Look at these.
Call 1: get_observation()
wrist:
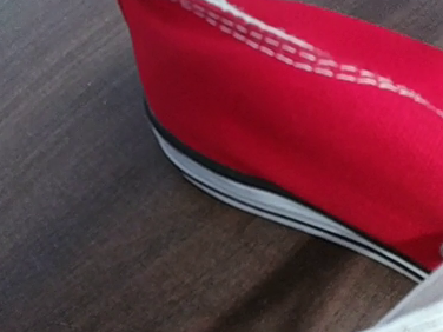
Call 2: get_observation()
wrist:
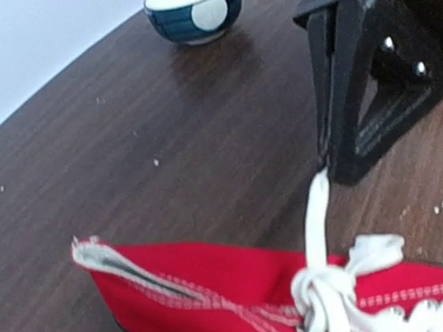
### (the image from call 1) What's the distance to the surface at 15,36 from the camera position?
Approximately 20.1 cm.

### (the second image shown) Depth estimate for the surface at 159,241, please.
That's 26.5 cm.

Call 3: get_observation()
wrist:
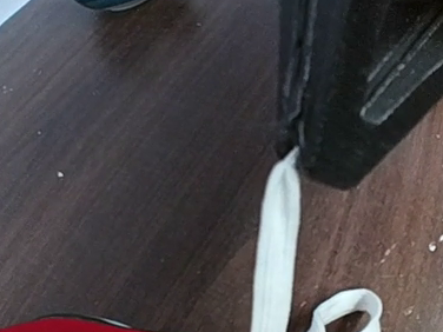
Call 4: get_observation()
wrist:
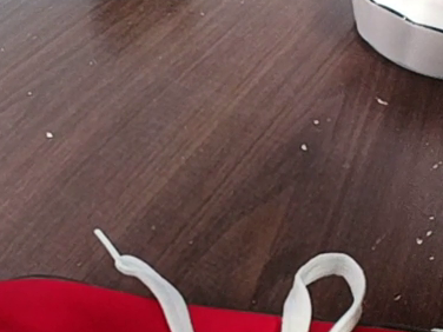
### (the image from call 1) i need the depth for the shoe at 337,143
Roughly 7.3 cm from the viewpoint.

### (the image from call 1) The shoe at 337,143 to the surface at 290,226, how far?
Estimated: 5.4 cm.

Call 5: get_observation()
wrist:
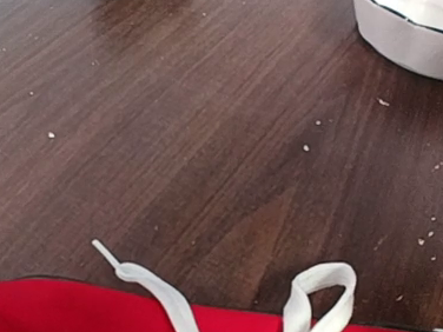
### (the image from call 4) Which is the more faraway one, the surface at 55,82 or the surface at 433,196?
the surface at 55,82

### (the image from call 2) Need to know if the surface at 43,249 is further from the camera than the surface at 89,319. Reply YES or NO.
YES

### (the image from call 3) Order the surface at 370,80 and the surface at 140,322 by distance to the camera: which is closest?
The surface at 370,80 is in front.

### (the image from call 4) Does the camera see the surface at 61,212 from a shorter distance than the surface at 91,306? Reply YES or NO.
NO

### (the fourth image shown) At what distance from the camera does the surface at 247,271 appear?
The depth is 16.7 cm.

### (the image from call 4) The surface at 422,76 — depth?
Roughly 24.8 cm.

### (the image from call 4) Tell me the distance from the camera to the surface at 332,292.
Roughly 15.8 cm from the viewpoint.

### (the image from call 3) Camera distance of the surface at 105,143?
About 24.6 cm from the camera.

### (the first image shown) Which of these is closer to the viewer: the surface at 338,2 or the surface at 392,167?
The surface at 392,167 is the nearer one.

